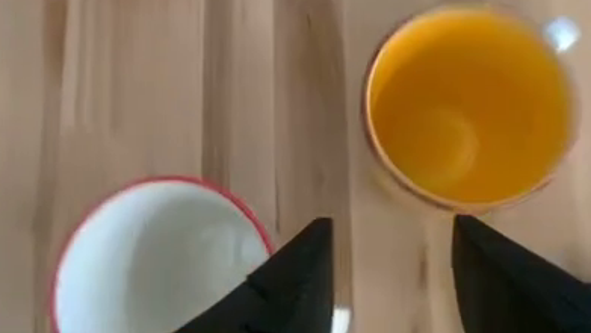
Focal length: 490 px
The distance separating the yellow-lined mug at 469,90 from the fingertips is 16.9 cm.
